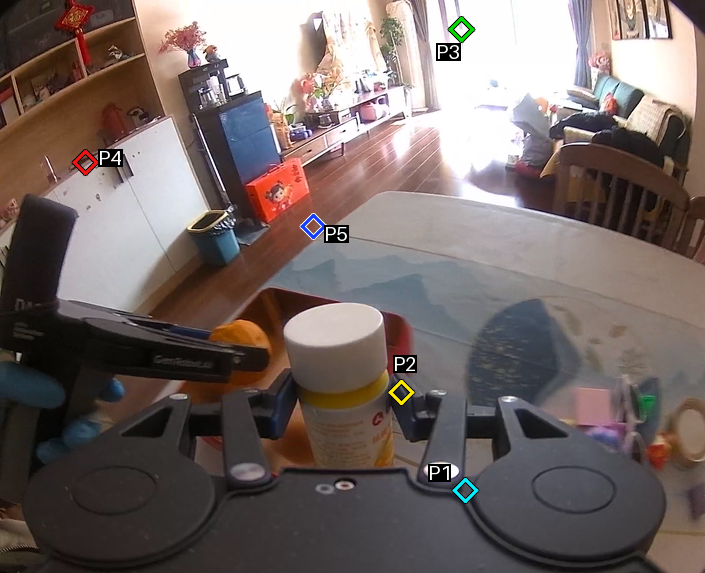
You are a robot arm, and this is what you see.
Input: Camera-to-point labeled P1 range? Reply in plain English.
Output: Depth: 0.05 meters.
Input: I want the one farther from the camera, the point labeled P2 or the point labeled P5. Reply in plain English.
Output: Looks like the point labeled P5.
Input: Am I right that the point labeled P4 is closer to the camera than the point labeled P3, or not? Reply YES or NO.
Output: YES
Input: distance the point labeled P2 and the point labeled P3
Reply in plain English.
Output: I get 5.05 meters.
